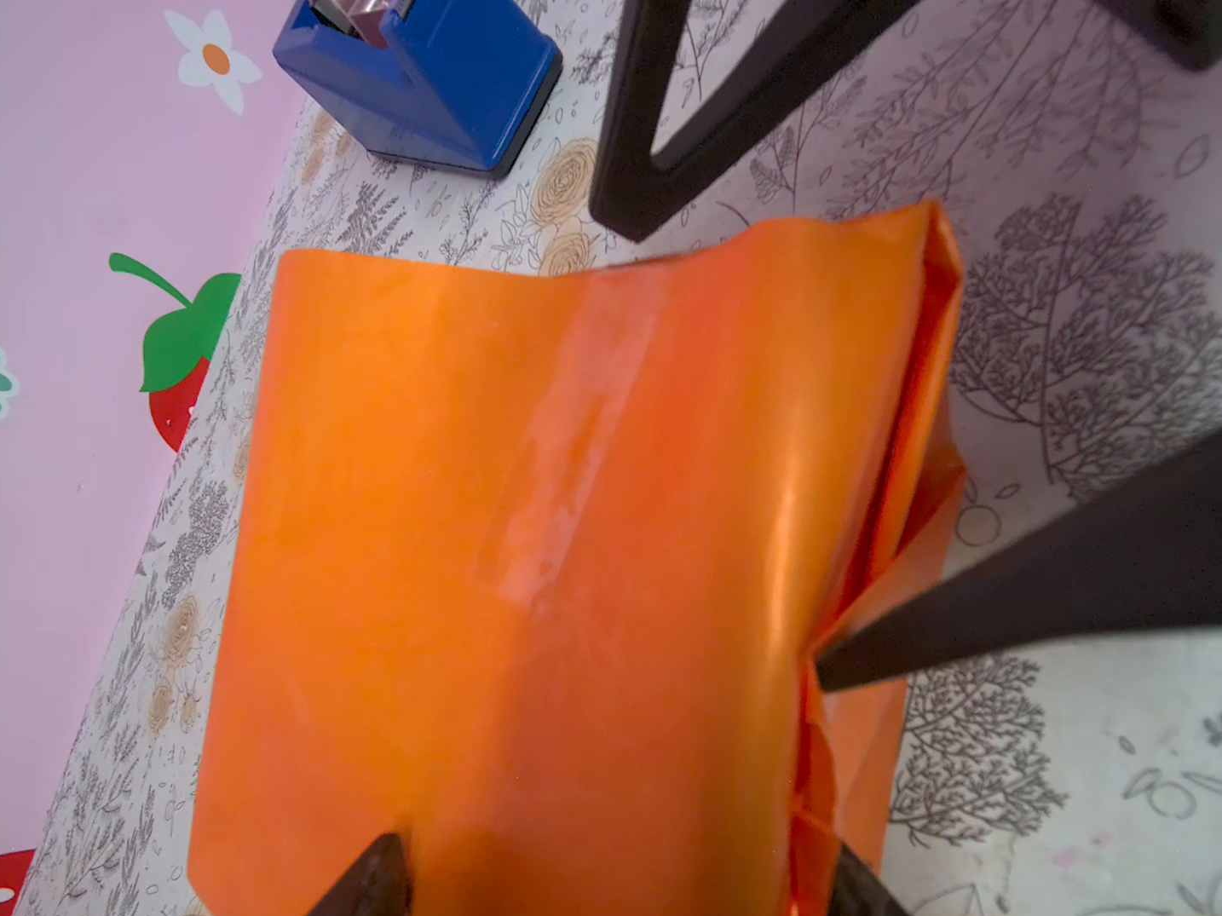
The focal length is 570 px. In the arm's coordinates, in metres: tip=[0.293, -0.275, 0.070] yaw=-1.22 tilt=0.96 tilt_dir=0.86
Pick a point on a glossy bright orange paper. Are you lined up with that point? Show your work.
Glossy bright orange paper: at (593, 484)
Where the gripper would land, going straight down: (607, 868)
Error right in the picture: about 0.010 m (measured in the arm's xy plane; from this camera angle, the point appears left of the landing spot)
Error up in the picture: about 0.055 m
Picture right, in the arm's axes = (cos(yaw), sin(yaw)) = (cos(-1.22), sin(-1.22)) = (0.344, -0.939)
Picture up, in the arm's axes = (-sin(yaw), cos(yaw)) = (0.939, 0.344)
Move = error right * picture right + error up * picture up = 0.010 * (0.344, -0.939) + 0.055 * (0.939, 0.344) = (0.055, 0.010) m
New position = tip + move = (0.293, -0.275) + (0.055, 0.010) = (0.348, -0.265) m
Distance to move = sqrt(0.055^2 + 0.010^2) = 0.056 m
Lined up (within 0.02 m)? 0.056 >= 0.02, so no
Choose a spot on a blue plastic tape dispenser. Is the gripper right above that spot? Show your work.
Blue plastic tape dispenser: at (434, 76)
Where the gripper would land, going straight down: (607, 868)
Error right in the picture: about -0.093 m
Error up in the picture: about 0.266 m
Picture right, in the arm's axes = (cos(yaw), sin(yaw)) = (cos(-1.22), sin(-1.22)) = (0.344, -0.939)
Picture up, in the arm's axes = (-sin(yaw), cos(yaw)) = (0.939, 0.344)
Move = error right * picture right + error up * picture up = -0.093 * (0.344, -0.939) + 0.266 * (0.939, 0.344) = (0.218, 0.179) m
New position = tip + move = (0.293, -0.275) + (0.218, 0.179) = (0.511, -0.096) m
Distance to move = sqrt(0.218^2 + 0.179^2) = 0.282 m
Lined up (within 0.02 m)? 0.282 >= 0.02, so no
